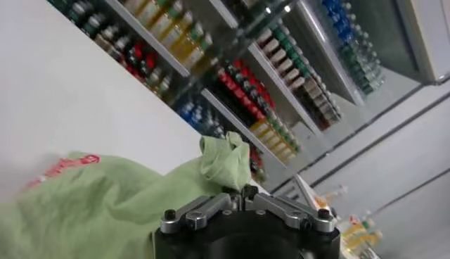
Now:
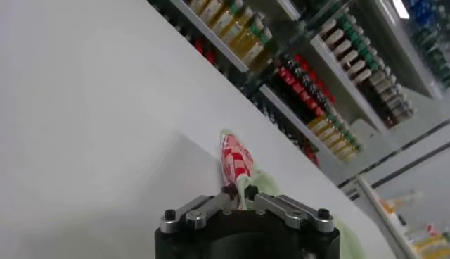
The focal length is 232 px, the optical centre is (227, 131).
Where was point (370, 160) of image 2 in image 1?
[308, 159]
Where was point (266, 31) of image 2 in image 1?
[207, 37]
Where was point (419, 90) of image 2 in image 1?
[345, 97]
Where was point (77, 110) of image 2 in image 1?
out of view
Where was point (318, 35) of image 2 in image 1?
[256, 43]
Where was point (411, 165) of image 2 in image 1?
[345, 163]
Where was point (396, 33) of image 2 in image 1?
[323, 45]
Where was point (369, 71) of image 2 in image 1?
[303, 79]
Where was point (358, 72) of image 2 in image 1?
[294, 79]
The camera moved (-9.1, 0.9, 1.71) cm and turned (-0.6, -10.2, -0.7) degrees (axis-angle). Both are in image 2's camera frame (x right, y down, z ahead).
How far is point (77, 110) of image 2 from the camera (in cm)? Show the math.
Match in image 1: out of view, so can't triangulate
Depth ≈ 20.3 cm
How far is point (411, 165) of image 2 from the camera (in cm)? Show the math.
Match in image 1: (345, 163)
Lens distortion: small
Without the rotation = (345, 163) rotated by (0.6, 10.2, 0.7) degrees = (402, 166)
Shift in x = 402 − 411 = -9 px, too small to triangulate
Depth ≈ 240.7 cm
